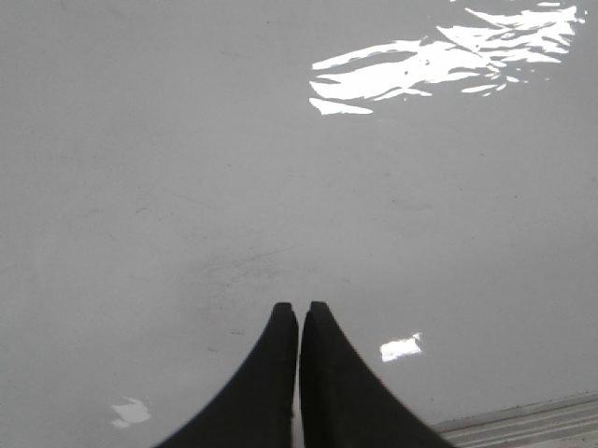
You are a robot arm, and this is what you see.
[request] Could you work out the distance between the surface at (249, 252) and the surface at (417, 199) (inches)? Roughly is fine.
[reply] 3 in or so.
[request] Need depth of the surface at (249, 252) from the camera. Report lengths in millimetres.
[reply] Somewhere near 192 mm.
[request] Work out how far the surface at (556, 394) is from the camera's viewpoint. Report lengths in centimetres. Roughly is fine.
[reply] Somewhere near 17 cm.
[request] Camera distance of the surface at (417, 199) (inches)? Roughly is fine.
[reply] I'd estimate 8 in.
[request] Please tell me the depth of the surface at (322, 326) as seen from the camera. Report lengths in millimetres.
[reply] The camera is 98 mm from the surface at (322, 326).
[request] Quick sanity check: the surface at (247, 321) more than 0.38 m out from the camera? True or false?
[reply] False
